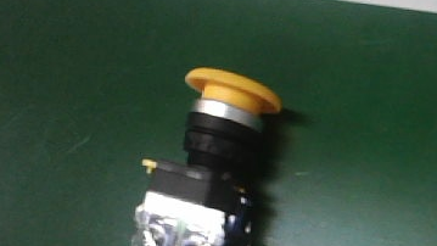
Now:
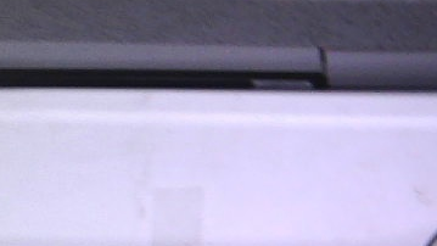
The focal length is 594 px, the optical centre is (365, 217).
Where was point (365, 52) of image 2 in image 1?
out of view
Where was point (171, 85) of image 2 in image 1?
out of view
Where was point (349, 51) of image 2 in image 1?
out of view
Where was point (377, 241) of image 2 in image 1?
out of view
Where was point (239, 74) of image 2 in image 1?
out of view
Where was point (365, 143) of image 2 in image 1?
out of view
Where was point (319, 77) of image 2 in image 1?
out of view
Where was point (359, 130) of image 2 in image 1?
out of view
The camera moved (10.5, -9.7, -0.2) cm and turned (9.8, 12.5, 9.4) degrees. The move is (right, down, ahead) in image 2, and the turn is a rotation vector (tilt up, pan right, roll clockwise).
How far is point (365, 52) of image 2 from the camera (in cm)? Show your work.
Match in image 1: out of view, so can't triangulate
Depth ~ 33.4 cm
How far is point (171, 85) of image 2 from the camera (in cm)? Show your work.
Match in image 1: out of view, so can't triangulate
Depth ~ 38.9 cm
